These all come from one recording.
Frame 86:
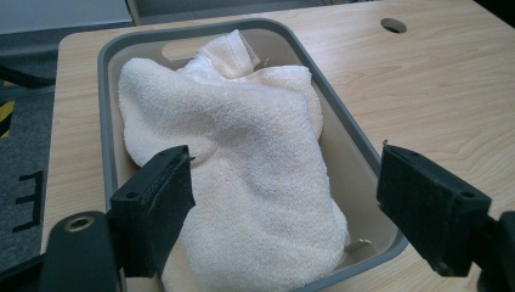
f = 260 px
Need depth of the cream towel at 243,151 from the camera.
Roughly 7.6 in.
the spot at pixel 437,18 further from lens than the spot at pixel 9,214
Nope.
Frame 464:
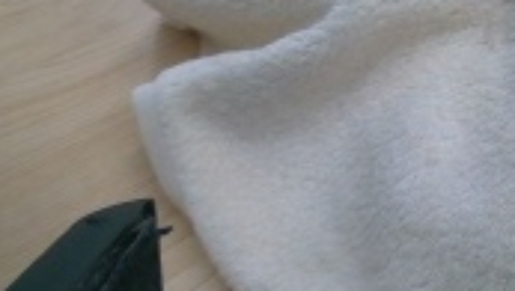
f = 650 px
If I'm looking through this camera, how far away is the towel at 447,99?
Roughly 8.1 in.
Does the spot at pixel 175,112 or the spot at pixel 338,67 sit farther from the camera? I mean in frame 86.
The spot at pixel 338,67.
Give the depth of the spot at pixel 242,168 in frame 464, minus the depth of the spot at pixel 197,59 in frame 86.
-1.6 in.
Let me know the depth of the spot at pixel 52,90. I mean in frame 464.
Roughly 11.6 in.
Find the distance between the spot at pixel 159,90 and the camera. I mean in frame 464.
Roughly 9.6 in.
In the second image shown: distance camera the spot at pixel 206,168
Roughly 9.4 in.
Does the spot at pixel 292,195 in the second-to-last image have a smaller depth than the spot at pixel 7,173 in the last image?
Yep.
